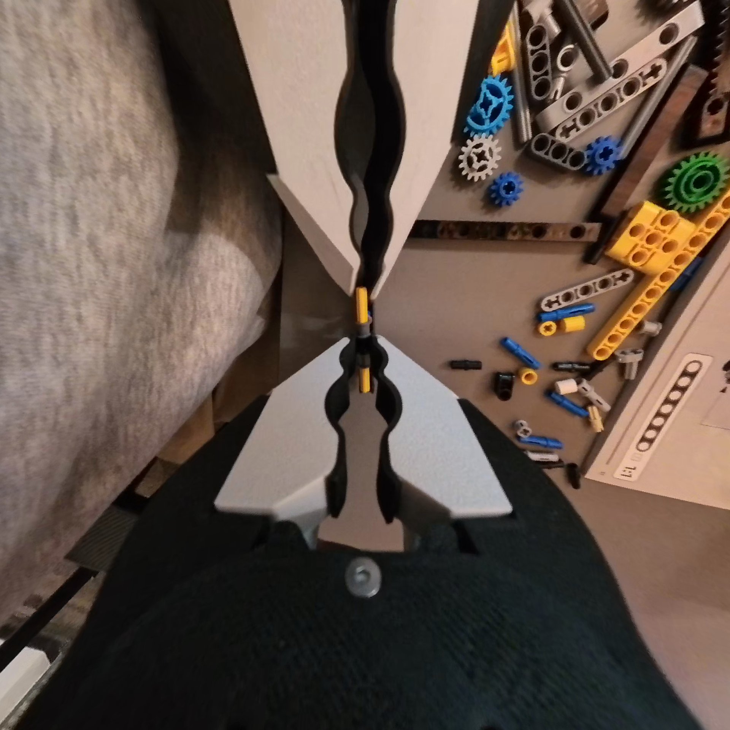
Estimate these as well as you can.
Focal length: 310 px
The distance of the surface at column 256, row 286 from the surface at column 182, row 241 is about 3 centimetres.
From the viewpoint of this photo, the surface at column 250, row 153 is 8 centimetres away.
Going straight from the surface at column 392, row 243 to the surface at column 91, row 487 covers 14 centimetres.
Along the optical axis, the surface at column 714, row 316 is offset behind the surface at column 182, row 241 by 2 centimetres.
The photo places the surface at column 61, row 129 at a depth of 7 centimetres.
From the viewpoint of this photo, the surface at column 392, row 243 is 11 centimetres away.
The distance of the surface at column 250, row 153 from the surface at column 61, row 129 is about 4 centimetres.
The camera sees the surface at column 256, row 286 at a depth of 14 centimetres.
